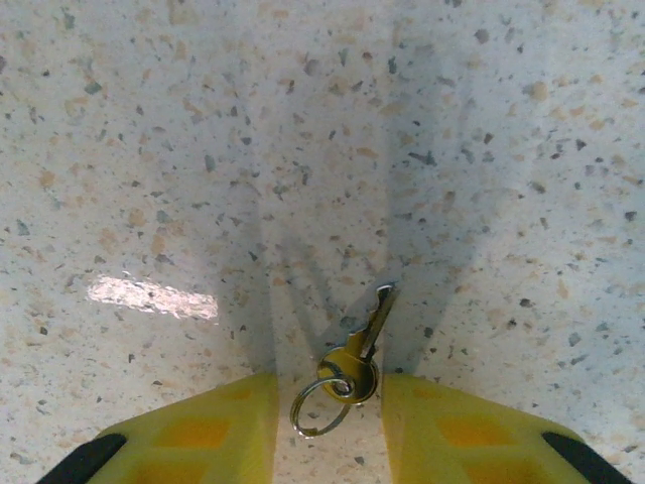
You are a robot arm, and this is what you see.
1. How far from the camera would you say the worktop near (302, 121) is? No need to be exact.
0.07 m
2. How far away from the viewer does the key near (363, 348) sit? No need to be exact.
0.09 m
3. Looking at this photo, what's the depth of point (362, 169)? No need to be exact.
0.08 m
4. What is the distance between the camera and point (483, 337)? No need to be exact.
0.09 m
5. How long would a straight line from point (241, 286) to the worktop near (302, 121) be? No need to be exact.
0.04 m
6. How far is point (241, 286) from where the picture was taken? No need to be exact.
0.09 m
